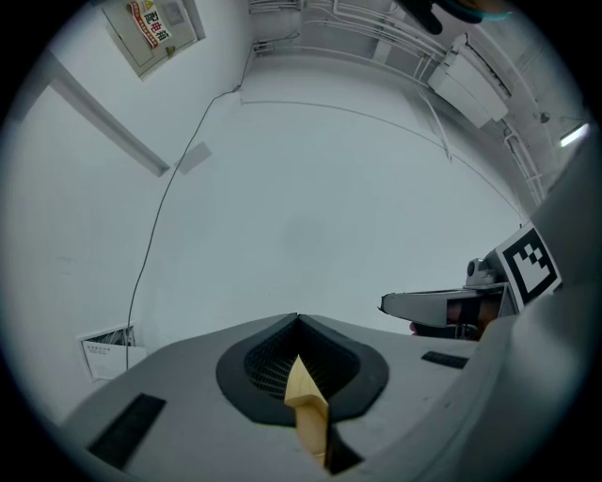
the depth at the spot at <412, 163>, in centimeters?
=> About 65.6cm.
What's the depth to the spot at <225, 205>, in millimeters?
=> Roughly 581mm from the viewpoint.
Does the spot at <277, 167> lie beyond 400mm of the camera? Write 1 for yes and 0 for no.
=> 1
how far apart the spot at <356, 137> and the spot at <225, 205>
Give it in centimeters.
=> approx 77.3cm
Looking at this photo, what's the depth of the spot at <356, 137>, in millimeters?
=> Maybe 661mm.
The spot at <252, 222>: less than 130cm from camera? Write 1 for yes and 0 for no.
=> 1
